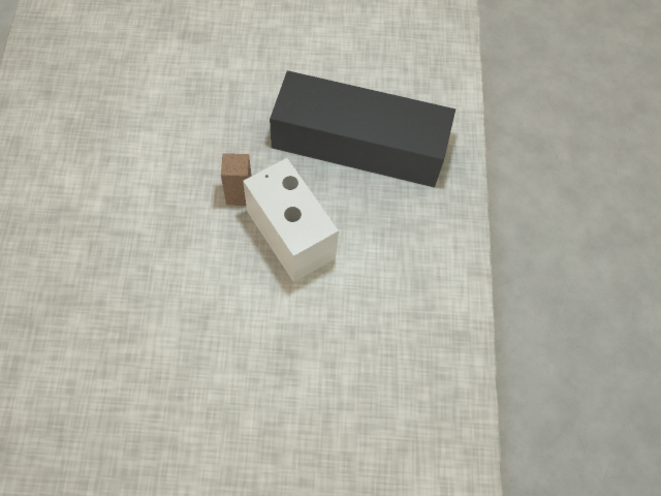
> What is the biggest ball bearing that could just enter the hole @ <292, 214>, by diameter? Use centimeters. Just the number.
2
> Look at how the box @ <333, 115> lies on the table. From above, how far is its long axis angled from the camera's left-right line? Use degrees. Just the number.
15
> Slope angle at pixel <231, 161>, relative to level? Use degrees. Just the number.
0
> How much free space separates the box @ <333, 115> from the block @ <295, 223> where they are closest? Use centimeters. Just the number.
5
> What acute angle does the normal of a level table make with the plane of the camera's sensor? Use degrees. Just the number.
65
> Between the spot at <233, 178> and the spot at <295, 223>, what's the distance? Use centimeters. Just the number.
10
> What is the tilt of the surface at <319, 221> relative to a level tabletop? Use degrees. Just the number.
0
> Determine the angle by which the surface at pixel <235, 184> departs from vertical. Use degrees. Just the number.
0
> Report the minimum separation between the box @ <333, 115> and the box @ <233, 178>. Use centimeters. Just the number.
6
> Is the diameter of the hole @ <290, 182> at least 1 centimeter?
Yes.
